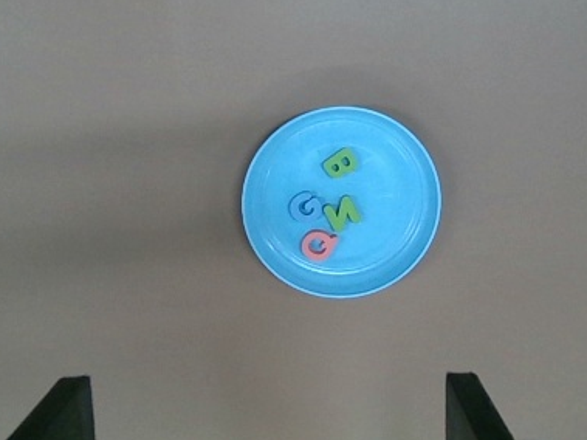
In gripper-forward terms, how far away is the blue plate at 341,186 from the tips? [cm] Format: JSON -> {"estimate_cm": 44.5}
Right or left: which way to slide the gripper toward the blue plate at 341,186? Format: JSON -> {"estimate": "right"}
